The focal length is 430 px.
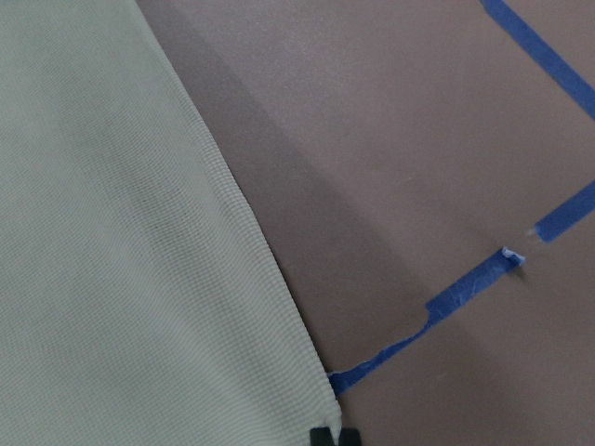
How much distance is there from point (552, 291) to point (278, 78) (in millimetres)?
167

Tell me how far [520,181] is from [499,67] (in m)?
0.058

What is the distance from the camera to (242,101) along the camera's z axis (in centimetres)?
23.0

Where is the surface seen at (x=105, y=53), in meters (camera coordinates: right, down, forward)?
(-0.113, -0.098, 0.251)

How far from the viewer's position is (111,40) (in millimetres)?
252

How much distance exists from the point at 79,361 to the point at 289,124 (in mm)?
159

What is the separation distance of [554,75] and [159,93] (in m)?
0.202

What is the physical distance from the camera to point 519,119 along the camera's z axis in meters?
0.202

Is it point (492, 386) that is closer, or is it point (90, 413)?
point (492, 386)

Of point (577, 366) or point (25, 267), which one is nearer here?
point (577, 366)

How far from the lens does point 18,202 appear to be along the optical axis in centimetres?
23.9

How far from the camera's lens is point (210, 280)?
8.02 inches

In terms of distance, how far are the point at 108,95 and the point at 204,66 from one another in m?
0.058

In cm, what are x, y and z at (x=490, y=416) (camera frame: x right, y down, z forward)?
(8.1, 8.3, 18.2)

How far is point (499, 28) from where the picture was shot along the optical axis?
0.696 feet

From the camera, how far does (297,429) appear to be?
179mm

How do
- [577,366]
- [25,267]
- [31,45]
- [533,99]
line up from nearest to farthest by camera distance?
[577,366] < [533,99] < [25,267] < [31,45]

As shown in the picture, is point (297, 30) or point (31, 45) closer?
point (297, 30)

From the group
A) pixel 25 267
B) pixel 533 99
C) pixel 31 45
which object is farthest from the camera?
pixel 31 45

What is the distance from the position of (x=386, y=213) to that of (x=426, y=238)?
0.022 m

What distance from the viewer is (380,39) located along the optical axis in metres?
0.222

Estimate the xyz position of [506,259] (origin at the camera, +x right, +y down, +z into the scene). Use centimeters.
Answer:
(9.3, 1.7, 19.2)

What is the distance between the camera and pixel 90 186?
0.765ft
